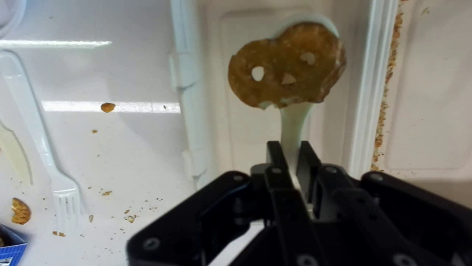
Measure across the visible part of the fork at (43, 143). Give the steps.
Actual size ≈ 19.4 cm
Edges: (12, 53), (74, 230)
Size in the image = sqrt((74 - 12)^2 + (230 - 53)^2) = 188 px
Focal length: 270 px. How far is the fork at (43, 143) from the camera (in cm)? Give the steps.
Distance = focal length * actual size / size in the image = 270 * 19.4 / 188 = 27.9 cm
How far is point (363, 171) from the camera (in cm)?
24.7
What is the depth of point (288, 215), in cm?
8.9
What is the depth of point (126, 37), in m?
0.225
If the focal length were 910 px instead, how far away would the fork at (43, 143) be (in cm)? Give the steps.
Distance = focal length * actual size / size in the image = 910 * 19.4 / 188 = 93.9 cm
